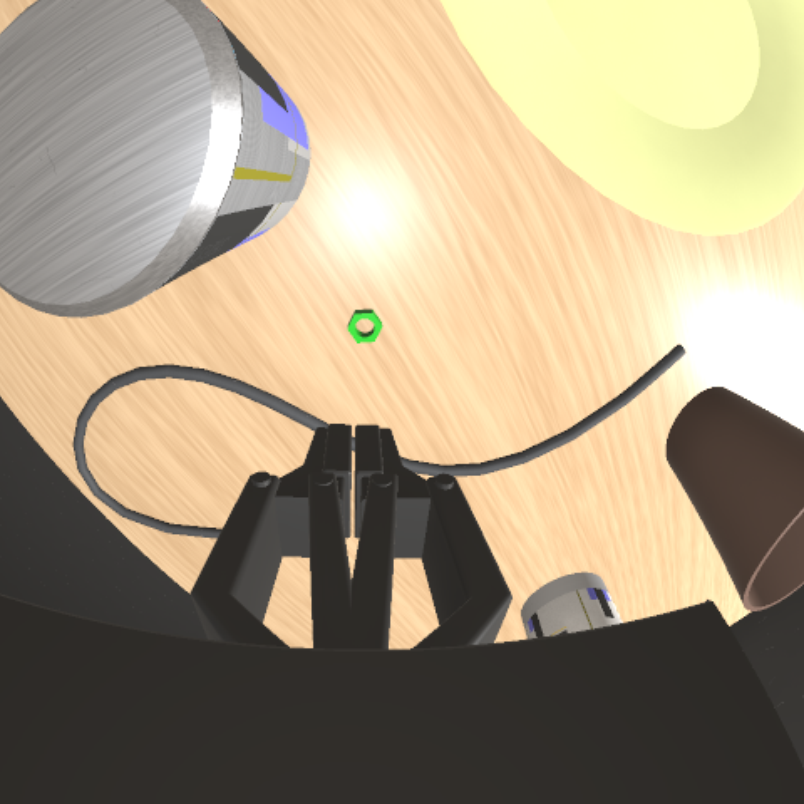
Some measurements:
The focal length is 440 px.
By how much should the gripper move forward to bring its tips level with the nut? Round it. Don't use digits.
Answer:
Six centimetres.
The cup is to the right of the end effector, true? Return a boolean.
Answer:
True
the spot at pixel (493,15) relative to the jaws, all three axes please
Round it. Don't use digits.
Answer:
Right by five centimetres, up by fifteen centimetres and forward by five centimetres.
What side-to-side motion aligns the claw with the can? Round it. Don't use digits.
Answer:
Left by four centimetres.
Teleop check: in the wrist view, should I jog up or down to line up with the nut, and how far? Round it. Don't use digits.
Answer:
Up by two centimetres.
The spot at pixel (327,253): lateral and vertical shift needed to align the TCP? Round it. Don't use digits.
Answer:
Left by one centimetre and up by five centimetres.
